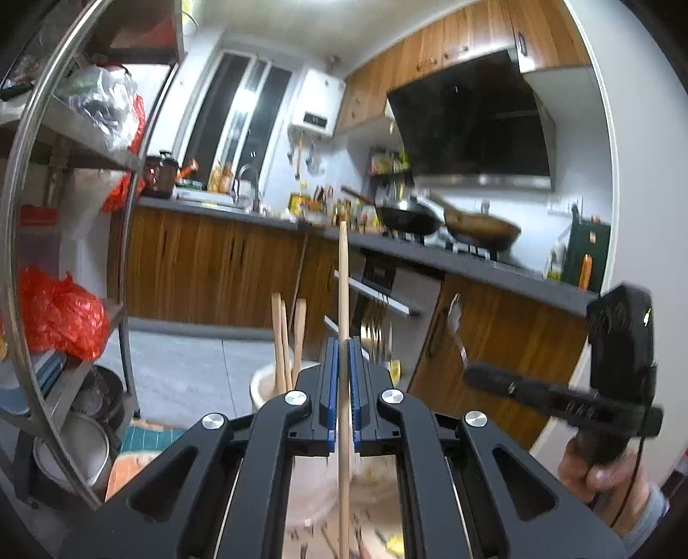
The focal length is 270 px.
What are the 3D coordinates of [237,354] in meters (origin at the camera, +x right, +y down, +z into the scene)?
(-0.602, 0.421, 1.420)

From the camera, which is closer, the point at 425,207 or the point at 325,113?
the point at 425,207

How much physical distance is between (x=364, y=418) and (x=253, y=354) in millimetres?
1543

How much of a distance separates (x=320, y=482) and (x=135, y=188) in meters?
0.817

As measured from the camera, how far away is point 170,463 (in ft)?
0.152

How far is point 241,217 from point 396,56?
1.430m

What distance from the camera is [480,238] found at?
2.679ft

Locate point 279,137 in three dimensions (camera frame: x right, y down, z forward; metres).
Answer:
(-0.497, -1.159, 1.865)

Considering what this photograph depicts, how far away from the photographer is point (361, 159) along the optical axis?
1934 millimetres

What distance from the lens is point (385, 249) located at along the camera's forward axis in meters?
0.878

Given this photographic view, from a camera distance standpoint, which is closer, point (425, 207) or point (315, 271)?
point (425, 207)

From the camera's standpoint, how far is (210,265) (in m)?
1.373

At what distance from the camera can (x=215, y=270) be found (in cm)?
139.3

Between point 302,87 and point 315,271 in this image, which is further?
point 302,87

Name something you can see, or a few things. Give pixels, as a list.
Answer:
- wooden chopstick [342,280]
- loose chopstick [344,502]

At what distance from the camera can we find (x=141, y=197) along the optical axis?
3.524 feet

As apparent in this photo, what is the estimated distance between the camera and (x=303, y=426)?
0.233 feet
